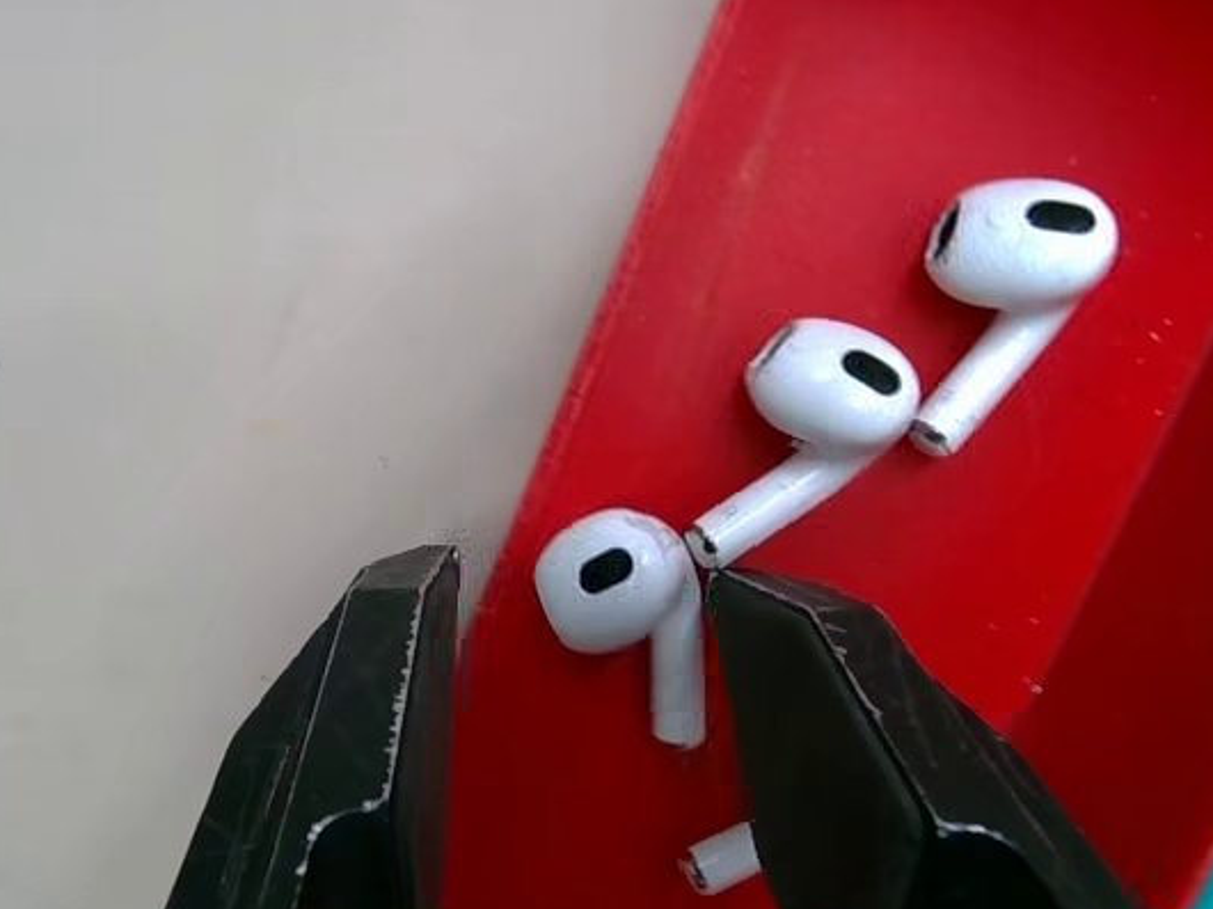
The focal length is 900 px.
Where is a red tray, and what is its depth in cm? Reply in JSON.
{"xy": [834, 257], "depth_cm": 11.1}
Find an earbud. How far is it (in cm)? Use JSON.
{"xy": [623, 596], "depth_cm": 10.3}
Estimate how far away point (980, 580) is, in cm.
11.5
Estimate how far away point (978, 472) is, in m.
0.114
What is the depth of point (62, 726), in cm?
11.7
